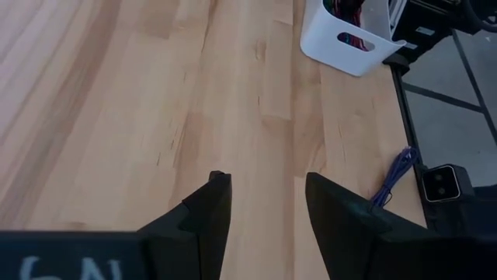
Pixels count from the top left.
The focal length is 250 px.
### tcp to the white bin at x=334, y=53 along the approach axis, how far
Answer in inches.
12.8 inches

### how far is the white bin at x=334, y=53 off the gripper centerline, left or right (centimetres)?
right 12.2 centimetres

